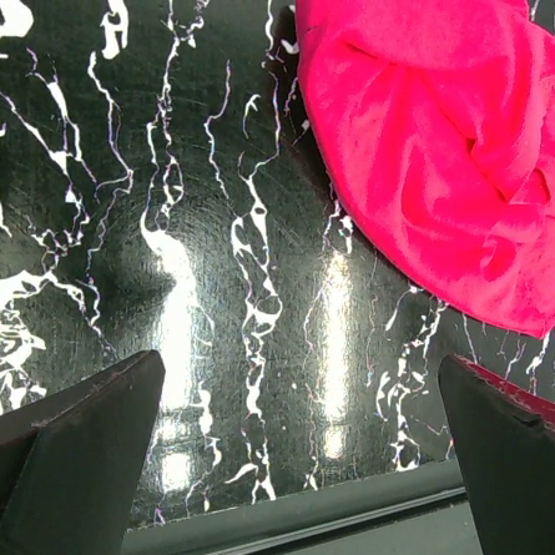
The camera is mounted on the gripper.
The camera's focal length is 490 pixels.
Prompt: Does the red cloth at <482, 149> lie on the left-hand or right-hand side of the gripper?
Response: right

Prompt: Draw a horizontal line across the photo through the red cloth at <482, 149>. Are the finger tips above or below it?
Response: below

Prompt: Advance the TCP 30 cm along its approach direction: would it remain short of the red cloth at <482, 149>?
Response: no

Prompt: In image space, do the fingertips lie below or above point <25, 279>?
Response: below

